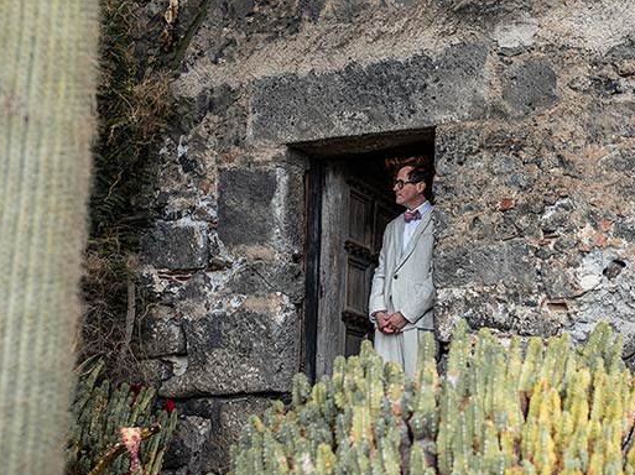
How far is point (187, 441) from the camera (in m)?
5.270
